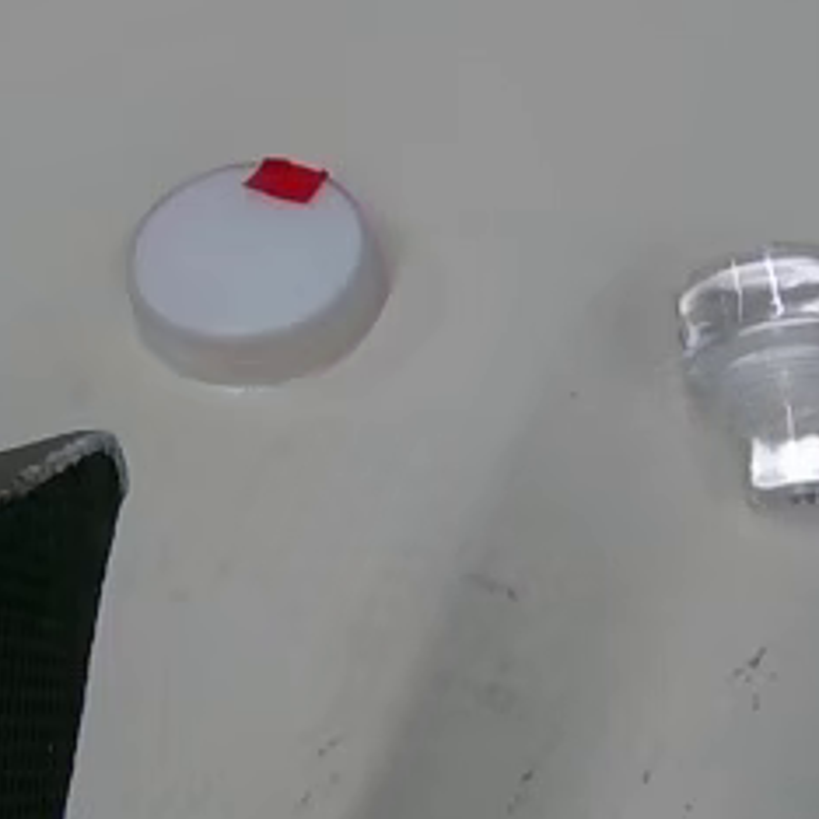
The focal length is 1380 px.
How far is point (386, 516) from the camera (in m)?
0.189
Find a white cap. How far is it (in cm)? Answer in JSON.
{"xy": [257, 267], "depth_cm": 20.9}
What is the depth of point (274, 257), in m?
0.209
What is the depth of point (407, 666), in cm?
17.4
